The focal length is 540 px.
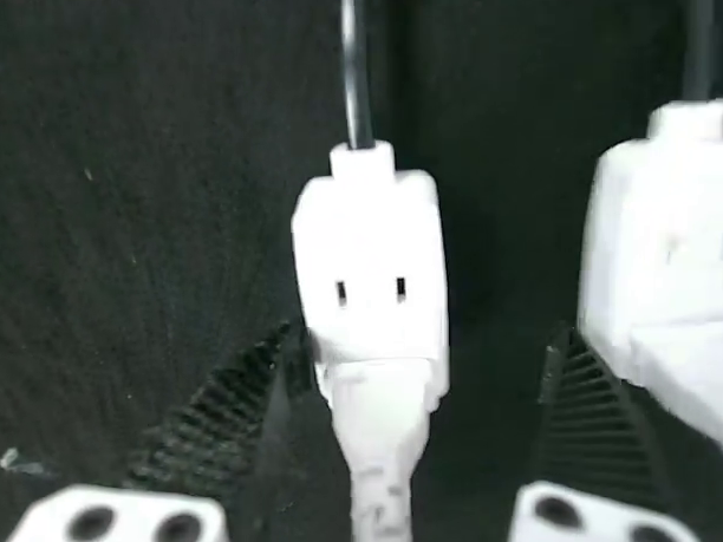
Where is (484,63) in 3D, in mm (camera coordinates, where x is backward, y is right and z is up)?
(-108, 25, 42)

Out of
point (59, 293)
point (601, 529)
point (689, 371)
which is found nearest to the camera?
point (601, 529)

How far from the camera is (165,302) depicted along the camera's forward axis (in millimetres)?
125

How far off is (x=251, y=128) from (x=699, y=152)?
0.287ft

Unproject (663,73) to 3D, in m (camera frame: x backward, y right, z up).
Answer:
(-0.109, 0.061, 0.040)

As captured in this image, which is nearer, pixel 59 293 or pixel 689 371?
pixel 689 371

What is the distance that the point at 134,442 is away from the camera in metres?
0.14

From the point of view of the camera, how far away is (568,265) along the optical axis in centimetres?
12.5

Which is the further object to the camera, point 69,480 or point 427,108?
point 69,480

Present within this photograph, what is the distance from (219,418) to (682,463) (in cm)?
12.8

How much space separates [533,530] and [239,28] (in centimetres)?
9.7

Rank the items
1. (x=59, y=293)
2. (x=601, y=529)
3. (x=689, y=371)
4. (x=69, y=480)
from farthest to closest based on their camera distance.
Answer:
1. (x=69, y=480)
2. (x=59, y=293)
3. (x=689, y=371)
4. (x=601, y=529)

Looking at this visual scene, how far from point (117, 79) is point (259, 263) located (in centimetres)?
4.7

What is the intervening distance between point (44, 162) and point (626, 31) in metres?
0.12

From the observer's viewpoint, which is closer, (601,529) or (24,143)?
(601,529)

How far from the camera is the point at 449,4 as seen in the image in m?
0.10

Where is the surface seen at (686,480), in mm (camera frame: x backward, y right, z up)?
(-151, 91, -58)

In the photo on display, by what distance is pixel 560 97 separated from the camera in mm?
111

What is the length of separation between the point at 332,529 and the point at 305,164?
0.11 meters

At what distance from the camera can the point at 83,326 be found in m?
0.13

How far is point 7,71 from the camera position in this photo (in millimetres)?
106

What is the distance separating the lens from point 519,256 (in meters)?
0.12

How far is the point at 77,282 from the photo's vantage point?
124 mm
